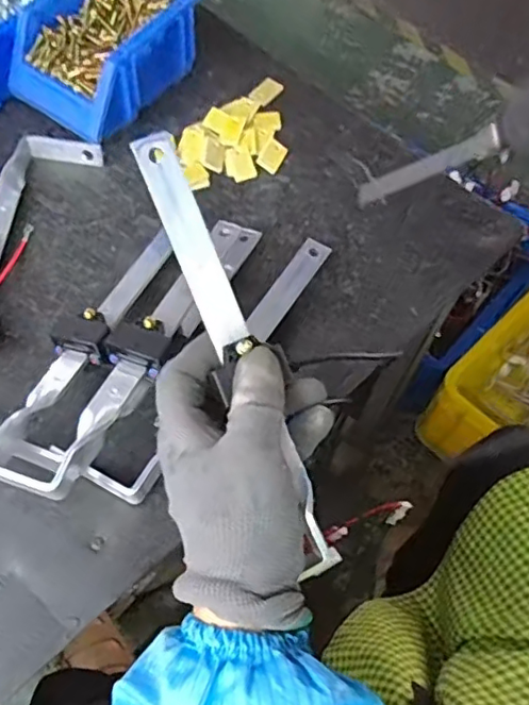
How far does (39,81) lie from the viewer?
54.7 centimetres

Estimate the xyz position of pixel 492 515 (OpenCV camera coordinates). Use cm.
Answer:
(24.1, 17.5, 66.7)

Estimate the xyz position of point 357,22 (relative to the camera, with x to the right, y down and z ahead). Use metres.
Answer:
(0.260, -0.942, 1.968)

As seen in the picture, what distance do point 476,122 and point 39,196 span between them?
1.497 m

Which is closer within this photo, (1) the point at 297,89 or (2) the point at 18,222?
(2) the point at 18,222

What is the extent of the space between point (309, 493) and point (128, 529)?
0.434 ft

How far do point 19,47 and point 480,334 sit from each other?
939 mm

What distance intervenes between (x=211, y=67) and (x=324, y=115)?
0.388 ft

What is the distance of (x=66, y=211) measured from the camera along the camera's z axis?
0.525 m

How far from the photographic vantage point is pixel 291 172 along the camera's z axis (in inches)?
22.12

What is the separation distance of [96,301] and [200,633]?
0.295 m

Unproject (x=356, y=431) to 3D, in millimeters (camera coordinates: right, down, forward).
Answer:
(139, 124, 963)

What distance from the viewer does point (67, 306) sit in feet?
1.568

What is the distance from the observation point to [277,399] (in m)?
0.302

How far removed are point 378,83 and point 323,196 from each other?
1.470m

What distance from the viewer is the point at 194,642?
25.9 cm

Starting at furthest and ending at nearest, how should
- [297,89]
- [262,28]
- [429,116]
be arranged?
1. [262,28]
2. [429,116]
3. [297,89]

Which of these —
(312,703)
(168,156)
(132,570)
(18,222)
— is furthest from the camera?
(18,222)

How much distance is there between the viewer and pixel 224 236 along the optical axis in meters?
0.484

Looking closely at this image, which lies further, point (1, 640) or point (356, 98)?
point (356, 98)

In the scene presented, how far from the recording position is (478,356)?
1359mm

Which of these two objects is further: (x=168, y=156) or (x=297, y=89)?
(x=297, y=89)

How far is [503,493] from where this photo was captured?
2.211ft
